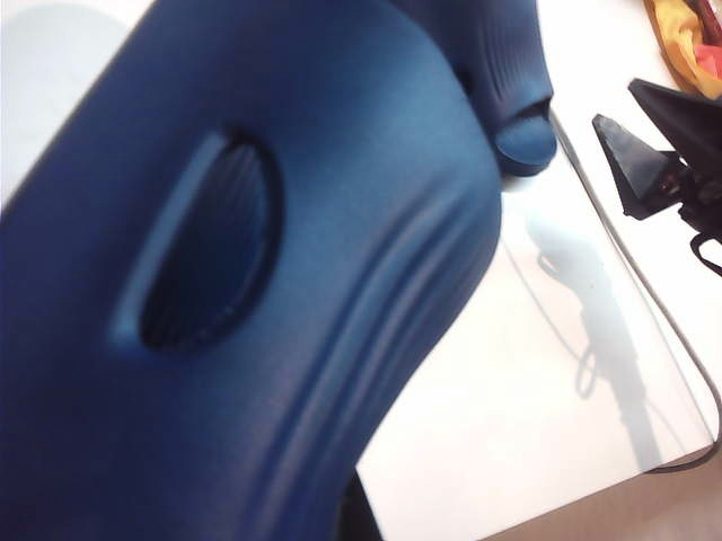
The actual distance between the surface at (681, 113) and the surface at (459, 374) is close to 9 inches.
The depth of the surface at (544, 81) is 17 inches.
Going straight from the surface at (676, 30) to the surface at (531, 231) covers 20 inches.
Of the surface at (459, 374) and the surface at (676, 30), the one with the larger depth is the surface at (676, 30).
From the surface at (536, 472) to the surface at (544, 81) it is 13 inches.
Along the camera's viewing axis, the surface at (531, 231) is 18 inches out.
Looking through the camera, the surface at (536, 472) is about 16 inches away.
